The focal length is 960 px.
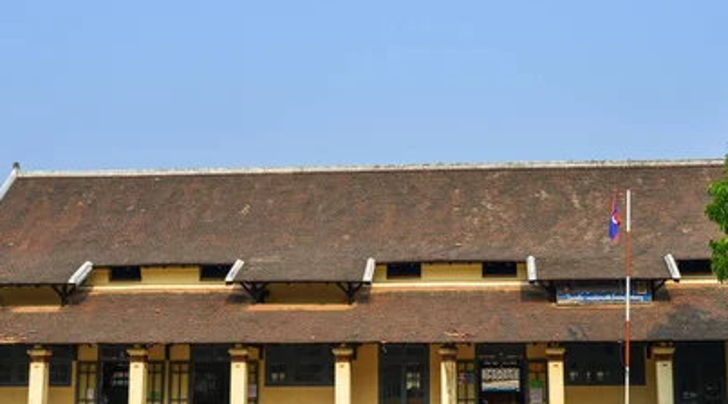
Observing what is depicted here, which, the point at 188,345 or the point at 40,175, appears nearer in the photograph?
the point at 188,345

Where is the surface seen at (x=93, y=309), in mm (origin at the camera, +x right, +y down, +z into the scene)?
(-7088, 2825, 25549)

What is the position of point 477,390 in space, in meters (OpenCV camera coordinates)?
(2.96, 4.92, 24.71)

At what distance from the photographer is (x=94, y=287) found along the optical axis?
26.9 metres

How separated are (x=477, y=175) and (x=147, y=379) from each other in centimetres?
1151

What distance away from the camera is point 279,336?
23.2 metres

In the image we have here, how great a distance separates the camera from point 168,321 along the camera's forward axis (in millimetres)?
24375

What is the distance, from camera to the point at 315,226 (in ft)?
90.9

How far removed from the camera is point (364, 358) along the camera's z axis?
25044 millimetres

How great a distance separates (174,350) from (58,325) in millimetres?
3016

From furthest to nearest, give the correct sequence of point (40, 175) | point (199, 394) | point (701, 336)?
point (40, 175) > point (199, 394) > point (701, 336)

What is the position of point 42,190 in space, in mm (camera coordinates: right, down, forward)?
(-10049, -356, 30745)

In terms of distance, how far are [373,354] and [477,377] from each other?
280 cm

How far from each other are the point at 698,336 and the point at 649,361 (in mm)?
2468

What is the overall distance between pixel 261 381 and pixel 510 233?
7864 mm

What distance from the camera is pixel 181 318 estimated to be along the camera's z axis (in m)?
24.6

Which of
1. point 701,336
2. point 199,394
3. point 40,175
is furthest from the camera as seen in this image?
point 40,175

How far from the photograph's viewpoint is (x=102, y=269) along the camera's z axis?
88.0 feet

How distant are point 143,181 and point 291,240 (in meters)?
6.52

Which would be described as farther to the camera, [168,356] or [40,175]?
[40,175]

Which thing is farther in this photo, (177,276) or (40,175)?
(40,175)

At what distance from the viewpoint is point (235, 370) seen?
23780 millimetres

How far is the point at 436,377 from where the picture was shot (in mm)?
24727
